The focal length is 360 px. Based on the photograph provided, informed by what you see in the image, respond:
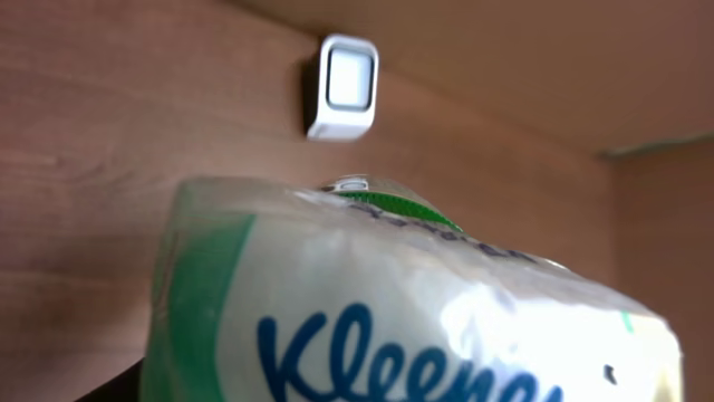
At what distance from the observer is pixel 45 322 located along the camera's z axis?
0.36 metres

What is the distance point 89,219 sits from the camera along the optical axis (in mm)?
392

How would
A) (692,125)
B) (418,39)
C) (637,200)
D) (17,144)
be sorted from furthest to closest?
(637,200)
(692,125)
(418,39)
(17,144)

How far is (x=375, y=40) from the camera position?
561 mm

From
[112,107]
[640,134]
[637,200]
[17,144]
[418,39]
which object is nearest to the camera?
[17,144]

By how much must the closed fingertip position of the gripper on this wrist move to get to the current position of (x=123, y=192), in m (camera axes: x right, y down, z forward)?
(-0.267, -0.044, 0.315)

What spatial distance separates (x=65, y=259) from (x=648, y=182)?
1.16 metres

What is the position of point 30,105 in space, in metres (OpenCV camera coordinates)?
(-0.345, -0.102, 0.378)

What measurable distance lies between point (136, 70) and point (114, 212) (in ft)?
0.56

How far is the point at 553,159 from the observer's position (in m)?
0.85

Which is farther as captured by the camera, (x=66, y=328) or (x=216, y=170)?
(x=216, y=170)

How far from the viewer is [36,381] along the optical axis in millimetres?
356

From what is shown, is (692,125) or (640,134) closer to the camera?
(692,125)

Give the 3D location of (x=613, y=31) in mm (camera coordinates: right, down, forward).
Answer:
(353, -236, 497)

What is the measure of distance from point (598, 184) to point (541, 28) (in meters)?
0.61

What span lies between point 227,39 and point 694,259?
3.408ft

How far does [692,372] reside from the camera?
78.5 cm

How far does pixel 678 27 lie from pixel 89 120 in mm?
744

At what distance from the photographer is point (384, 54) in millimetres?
590

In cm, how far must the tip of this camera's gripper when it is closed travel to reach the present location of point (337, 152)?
47.6

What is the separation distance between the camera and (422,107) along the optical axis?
2.153 ft

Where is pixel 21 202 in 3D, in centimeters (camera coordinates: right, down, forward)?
(-34.3, 0.1, 36.6)

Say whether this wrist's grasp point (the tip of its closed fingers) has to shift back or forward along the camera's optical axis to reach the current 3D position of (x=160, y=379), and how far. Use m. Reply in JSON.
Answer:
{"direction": "back", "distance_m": 0.037}

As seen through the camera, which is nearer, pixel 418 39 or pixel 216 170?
pixel 216 170

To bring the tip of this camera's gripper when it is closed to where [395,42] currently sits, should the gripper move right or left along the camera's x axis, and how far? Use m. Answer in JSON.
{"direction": "right", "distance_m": 0.058}

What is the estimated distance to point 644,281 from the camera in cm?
87.1

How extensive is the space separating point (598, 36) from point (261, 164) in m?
0.51
